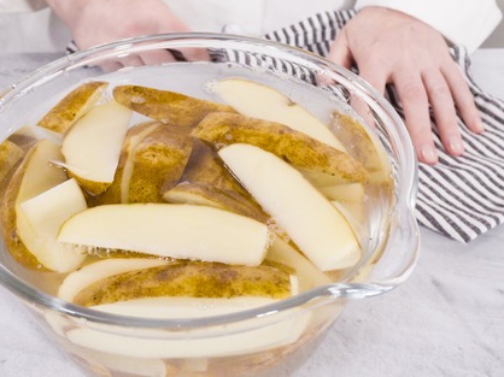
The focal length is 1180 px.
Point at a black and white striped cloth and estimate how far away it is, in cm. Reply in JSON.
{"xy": [488, 154], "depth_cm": 73.7}
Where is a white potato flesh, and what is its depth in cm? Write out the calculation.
Position in the image: (170, 233)
Edges: (66, 223), (267, 240)
Size in pixels = √((267 - 66)² + (240 - 223)²) = 202 px
Real size ≈ 9.3 cm
Distance = focal length · real size / size in pixels = 1180 · 9.3 / 202 = 54.3 cm
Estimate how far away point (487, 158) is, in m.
0.733
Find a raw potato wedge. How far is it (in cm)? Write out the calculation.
Position in the image: (191, 283)
Edges: (72, 300), (292, 278)
Size in pixels = √((292 - 72)² + (300 - 278)²) = 221 px
Real size ≈ 9.9 cm
Distance = focal length · real size / size in pixels = 1180 · 9.9 / 221 = 52.9 cm
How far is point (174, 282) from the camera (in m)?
0.530
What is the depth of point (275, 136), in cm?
59.1
